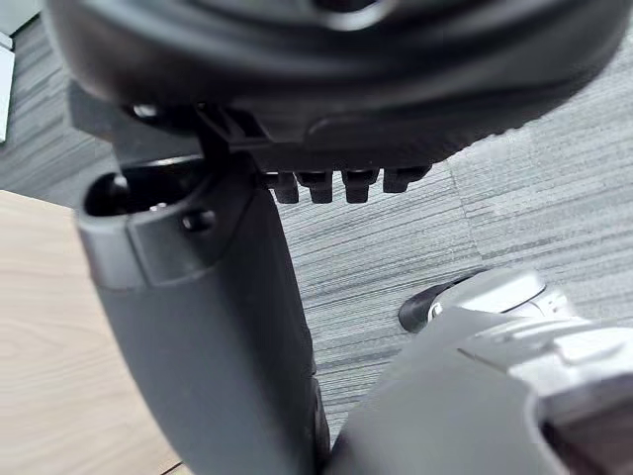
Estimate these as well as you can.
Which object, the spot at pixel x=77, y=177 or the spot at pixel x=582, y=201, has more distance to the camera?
the spot at pixel x=77, y=177

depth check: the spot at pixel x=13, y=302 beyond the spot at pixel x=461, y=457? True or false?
true

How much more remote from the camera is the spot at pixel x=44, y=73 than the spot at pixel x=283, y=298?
41.0 in

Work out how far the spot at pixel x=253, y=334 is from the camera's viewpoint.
2.4 in

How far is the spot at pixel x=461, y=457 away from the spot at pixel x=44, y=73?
65.6 in

